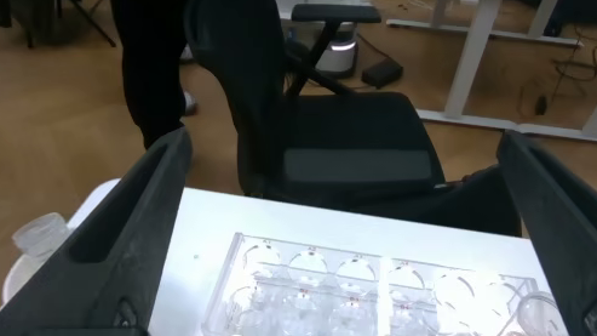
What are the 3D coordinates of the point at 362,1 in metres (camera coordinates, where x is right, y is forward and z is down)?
(0.338, 2.008, -0.870)

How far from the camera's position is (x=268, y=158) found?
0.628 meters

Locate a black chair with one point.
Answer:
(356,148)

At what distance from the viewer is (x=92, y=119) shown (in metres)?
1.657

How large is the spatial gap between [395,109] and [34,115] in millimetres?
1508

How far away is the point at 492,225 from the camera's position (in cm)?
57.9

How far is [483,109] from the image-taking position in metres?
1.778

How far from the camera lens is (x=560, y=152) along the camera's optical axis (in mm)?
1550

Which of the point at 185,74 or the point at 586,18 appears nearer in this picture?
the point at 185,74

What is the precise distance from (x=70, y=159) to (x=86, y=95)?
43.1cm

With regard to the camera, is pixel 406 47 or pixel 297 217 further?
pixel 406 47

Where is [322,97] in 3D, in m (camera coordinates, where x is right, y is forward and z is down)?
(0.068, 1.074, -0.194)

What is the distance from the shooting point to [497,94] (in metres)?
1.868

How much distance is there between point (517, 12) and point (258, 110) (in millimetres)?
2717

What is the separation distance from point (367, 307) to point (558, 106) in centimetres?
196.1

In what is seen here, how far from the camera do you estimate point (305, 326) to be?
0.983 ft

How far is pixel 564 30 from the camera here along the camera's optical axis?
2.390m

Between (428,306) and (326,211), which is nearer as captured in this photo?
(428,306)
